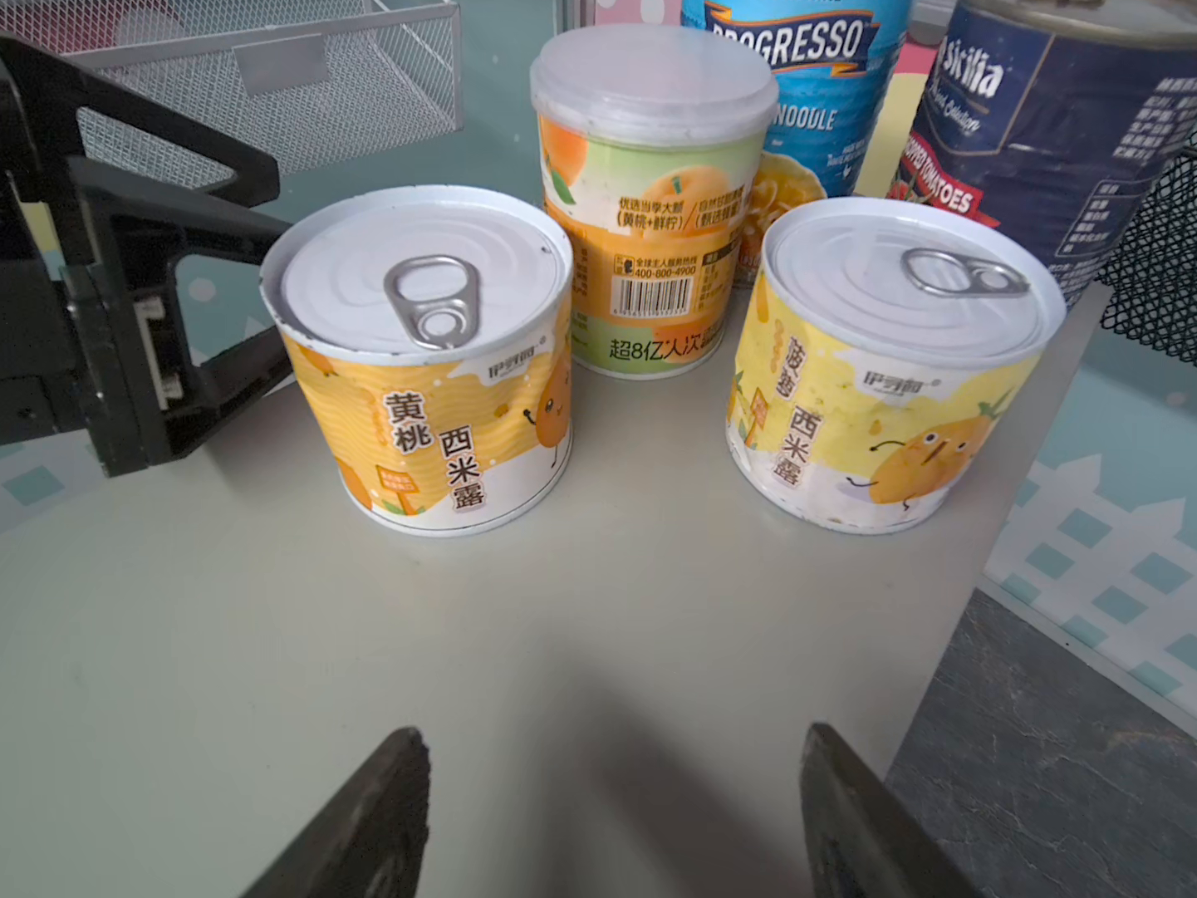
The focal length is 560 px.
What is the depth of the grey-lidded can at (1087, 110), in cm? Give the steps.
True size ~ 6.9 cm
Endpoints: (948, 31), (1170, 158)
Size in pixels = sqrt((1170 - 948)**2 + (158 - 31)**2) = 256 px
Distance from the camera = focal length * true size / size in pixels = 560 * 6.9 / 256 = 15.1 cm
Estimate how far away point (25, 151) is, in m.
0.145
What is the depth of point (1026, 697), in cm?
49.5
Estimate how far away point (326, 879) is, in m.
0.060
